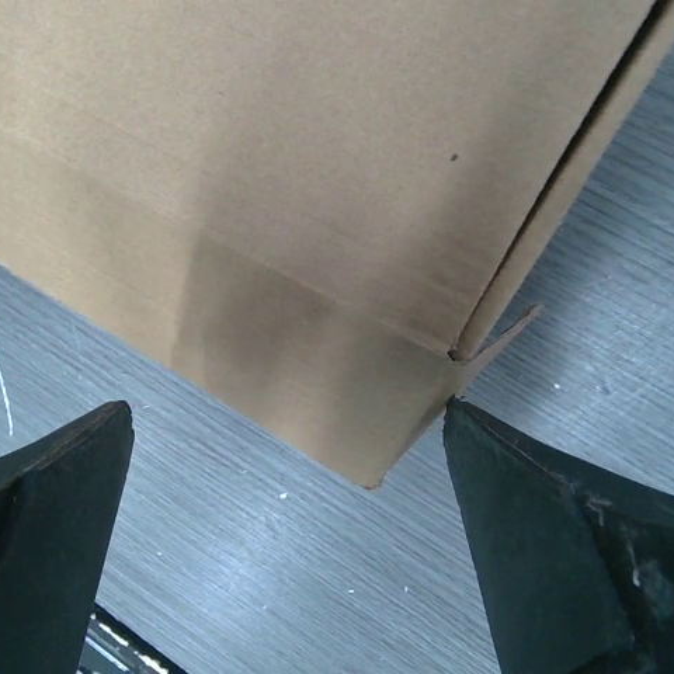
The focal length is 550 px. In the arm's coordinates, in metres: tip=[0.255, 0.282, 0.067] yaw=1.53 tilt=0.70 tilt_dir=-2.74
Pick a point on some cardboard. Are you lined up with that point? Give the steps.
Cardboard: at (299, 197)
Going straight down, the gripper lands at: (283, 408)
Error right in the picture ≈ 0.010 m
Error up in the picture ≈ 0.055 m
Picture right, in the arm's axes = (cos(yaw), sin(yaw)) = (cos(1.53), sin(1.53)) = (0.041, 0.999)
Picture up, in the arm's axes = (-sin(yaw), cos(yaw)) = (-0.999, 0.041)
Move = error right × picture right + error up × picture up = 0.010 × (0.041, 0.999) + 0.055 × (-0.999, 0.041) = (-0.055, 0.012) m
Target = tip + move = (0.255, 0.282) + (-0.055, 0.012) = (0.200, 0.294) m
Length of the move = √((-0.055)² + 0.012²) = 0.056 m
Lined up (within 0.02 m)? 0.056 ≥ 0.02, so no
